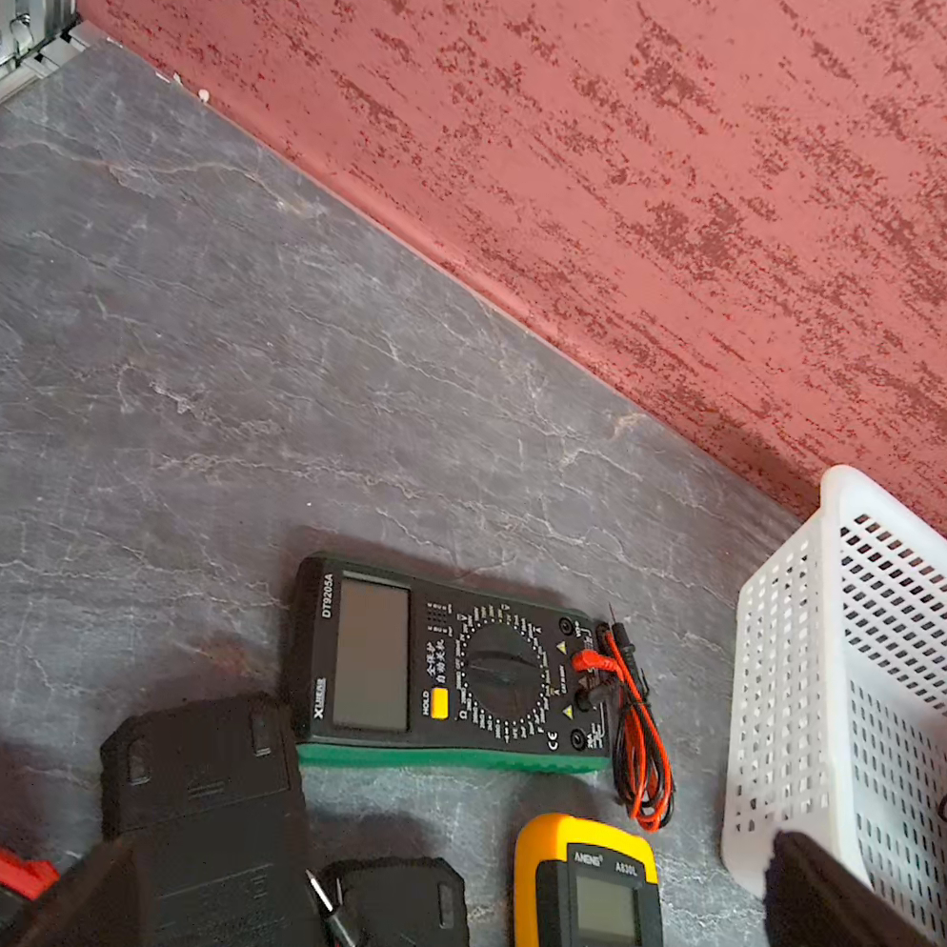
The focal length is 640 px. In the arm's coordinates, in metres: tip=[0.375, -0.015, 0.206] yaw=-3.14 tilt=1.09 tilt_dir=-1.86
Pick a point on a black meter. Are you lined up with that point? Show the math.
Black meter: pixel (217, 830)
Going straight down, the gripper lands at: (231, 898)
Offset right in the picture: about -0.007 m
Offset up in the picture: about 0.018 m
Picture right, in the arm's axes = (cos(yaw), sin(yaw)) = (cos(-3.14), sin(-3.14)) = (-1.000, -0.002)
Picture up, in the arm's axes = (-sin(yaw), cos(yaw)) = (0.002, -1.000)
Move = offset right * picture right + offset up * picture up = -0.007 * (-1.000, -0.002) + 0.018 * (0.002, -1.000) = (0.007, -0.018) m
New position = tip + move = (0.375, -0.015) + (0.007, -0.018) = (0.382, -0.033) m
Distance to move = sqrt(0.007^2 + (-0.018)^2) = 0.019 m
Lined up (within 0.02 m)? 0.019 < 0.02, so yes
